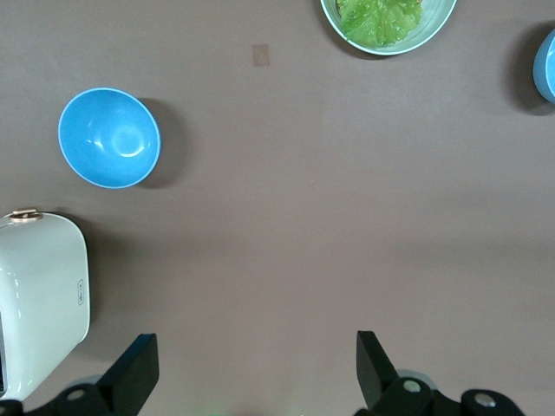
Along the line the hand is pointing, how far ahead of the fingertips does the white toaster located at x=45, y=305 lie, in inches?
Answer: 10.6 in from the fingertips.
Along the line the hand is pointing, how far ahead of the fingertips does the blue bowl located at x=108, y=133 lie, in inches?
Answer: 13.5 in from the fingertips.
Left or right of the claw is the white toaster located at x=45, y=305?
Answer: The white toaster located at x=45, y=305? left.
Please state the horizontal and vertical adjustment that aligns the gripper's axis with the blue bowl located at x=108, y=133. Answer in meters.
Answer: The in-plane displacement from the gripper axis to the blue bowl located at x=108, y=133 amounts to 0.244 m left and 0.148 m up.
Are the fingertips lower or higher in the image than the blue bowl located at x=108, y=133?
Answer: In the image, the fingertips appear lower than the blue bowl located at x=108, y=133.
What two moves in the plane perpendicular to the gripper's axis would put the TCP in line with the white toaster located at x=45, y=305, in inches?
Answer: It's 11.8 in left and 3.4 in down in the gripper's frame.
